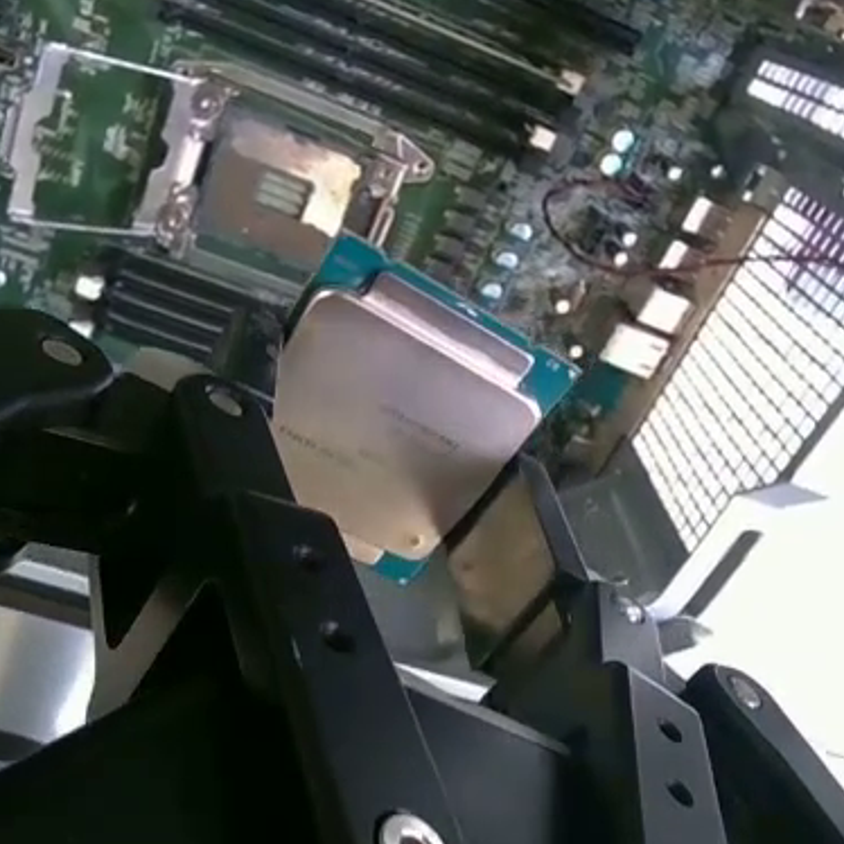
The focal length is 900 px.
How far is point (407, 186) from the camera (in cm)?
34.4
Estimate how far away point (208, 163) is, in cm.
33.6
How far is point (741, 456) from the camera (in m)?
0.28
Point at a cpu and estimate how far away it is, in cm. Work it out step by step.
Position in the image: (391, 420)
Edges: (284, 350), (493, 476)
Apparent size = √((493 − 284)² + (476 − 350)²) = 244 px
Real size ≈ 4.1 cm
Distance from the camera = focal length × real size / apparent size = 900 × 4.1 / 244 = 15.1 cm
